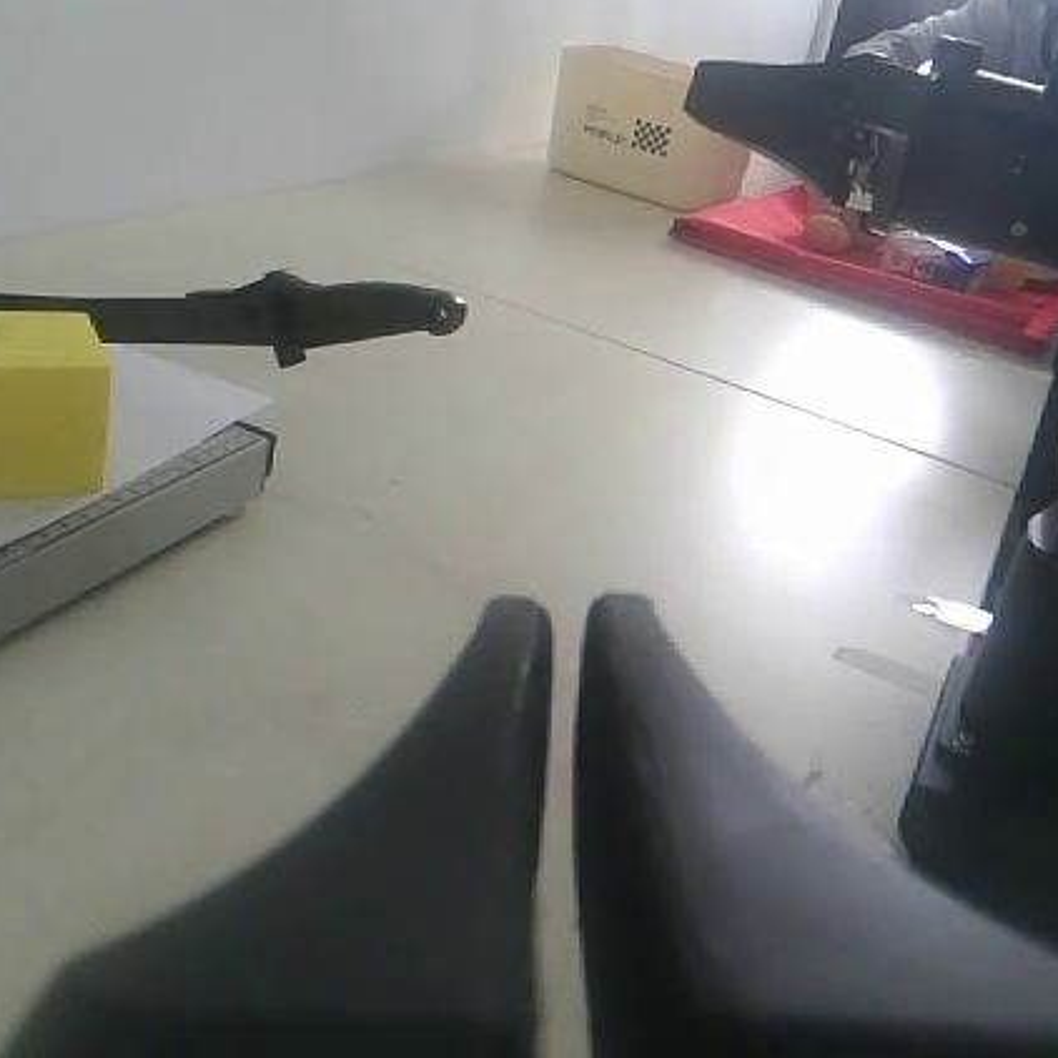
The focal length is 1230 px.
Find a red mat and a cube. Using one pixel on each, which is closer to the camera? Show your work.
Red mat: at (911, 267), depth ≈ 121.5 cm
Cube: at (21, 399), depth ≈ 49.9 cm
Depths: 49.9 < 121.5
Answer: cube
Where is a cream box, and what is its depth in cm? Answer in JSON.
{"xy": [645, 124], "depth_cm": 137.2}
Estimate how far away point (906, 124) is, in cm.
43.9
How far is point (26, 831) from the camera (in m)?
0.405
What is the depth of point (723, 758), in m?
0.085
